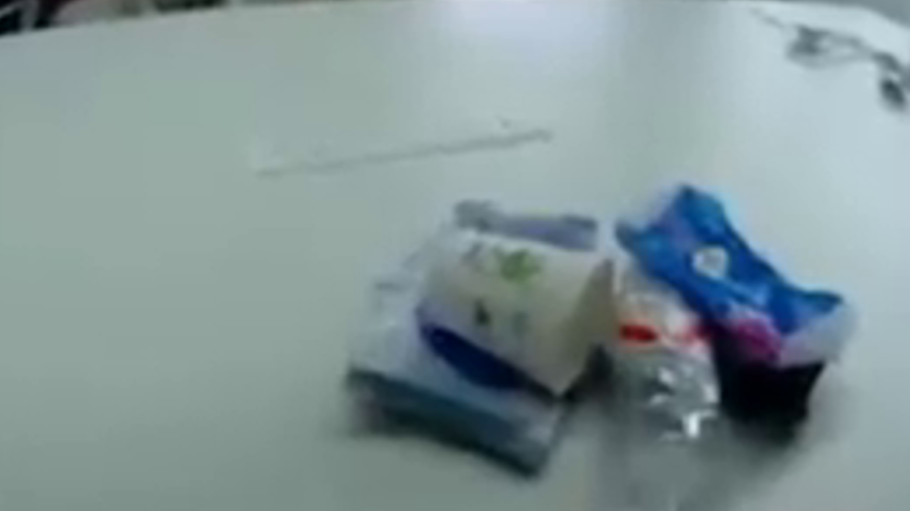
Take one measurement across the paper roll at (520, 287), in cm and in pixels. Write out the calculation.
Real span ≈ 6.1 cm
Edges: (507, 363), (529, 243)
Span in pixels = sqrt((529 - 507)^2 + (363 - 243)^2) = 122 px
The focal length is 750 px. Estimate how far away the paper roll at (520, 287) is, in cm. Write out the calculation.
Distance = focal length * real span / span in pixels = 750 * 6.1 / 122 = 37.5 cm
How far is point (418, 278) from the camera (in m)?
0.451
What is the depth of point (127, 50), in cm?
92.0
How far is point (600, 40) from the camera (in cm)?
102.7
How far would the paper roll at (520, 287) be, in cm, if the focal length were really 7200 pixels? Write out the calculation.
Distance = focal length * real span / span in pixels = 7200 * 6.1 / 122 = 360.0 cm
